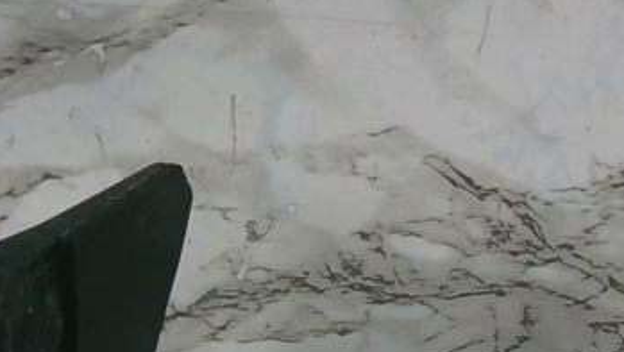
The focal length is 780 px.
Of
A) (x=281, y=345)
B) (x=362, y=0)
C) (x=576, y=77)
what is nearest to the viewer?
(x=281, y=345)

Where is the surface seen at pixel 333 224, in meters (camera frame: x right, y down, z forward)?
(0.007, 0.013, 0.218)

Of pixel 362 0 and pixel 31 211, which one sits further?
pixel 362 0

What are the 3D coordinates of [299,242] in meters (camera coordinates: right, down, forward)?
(-0.003, 0.017, 0.217)

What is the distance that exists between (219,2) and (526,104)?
0.105 metres

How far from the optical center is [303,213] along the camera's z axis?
8.68 inches

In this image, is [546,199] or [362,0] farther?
[362,0]

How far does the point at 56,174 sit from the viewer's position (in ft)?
0.771

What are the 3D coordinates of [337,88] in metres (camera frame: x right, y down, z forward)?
(0.008, -0.027, 0.237)

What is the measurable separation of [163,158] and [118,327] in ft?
0.361

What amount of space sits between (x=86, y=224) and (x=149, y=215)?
0.85 inches

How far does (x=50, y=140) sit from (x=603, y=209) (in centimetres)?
16.0

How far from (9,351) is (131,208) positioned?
3.6 cm

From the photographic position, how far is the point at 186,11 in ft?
0.843

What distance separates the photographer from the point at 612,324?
19.6 cm

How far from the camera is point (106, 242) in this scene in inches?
4.83

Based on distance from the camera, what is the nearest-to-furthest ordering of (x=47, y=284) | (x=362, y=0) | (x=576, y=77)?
(x=47, y=284) → (x=576, y=77) → (x=362, y=0)

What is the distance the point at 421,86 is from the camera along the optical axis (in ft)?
0.770

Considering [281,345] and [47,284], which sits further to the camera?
[281,345]

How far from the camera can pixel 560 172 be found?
0.216m

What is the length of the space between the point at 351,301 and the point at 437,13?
0.321 ft

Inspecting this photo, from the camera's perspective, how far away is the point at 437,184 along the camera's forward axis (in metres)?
0.219

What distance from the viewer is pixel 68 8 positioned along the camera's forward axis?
26.2 centimetres
